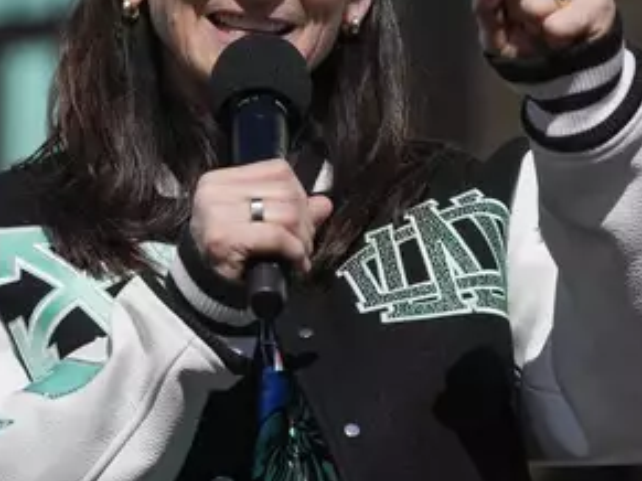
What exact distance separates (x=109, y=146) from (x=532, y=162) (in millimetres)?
406

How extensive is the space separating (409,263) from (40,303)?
33 cm

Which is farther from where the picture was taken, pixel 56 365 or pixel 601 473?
pixel 601 473

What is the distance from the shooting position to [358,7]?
17.8ft

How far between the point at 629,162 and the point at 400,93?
2.37ft

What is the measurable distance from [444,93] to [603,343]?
19.6 ft

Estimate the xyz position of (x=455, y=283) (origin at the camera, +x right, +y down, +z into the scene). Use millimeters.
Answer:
(120, 38, 5145)

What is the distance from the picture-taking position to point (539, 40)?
15.3 ft

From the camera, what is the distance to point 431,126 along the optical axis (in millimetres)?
10591

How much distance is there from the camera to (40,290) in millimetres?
5188

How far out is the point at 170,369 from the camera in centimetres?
469

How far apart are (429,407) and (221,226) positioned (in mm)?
569

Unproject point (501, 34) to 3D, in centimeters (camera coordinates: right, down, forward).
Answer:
(15, -17, 470)

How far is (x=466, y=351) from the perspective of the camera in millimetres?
5056

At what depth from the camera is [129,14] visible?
18.2 feet

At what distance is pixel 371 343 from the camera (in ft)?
16.7

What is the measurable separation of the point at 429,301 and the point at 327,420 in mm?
207

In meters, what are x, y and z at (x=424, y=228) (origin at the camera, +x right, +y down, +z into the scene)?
(0.09, -0.01, 5.24)

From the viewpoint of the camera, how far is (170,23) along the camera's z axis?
5.32m

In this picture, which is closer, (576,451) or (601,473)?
(576,451)

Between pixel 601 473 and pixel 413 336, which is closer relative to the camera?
pixel 413 336
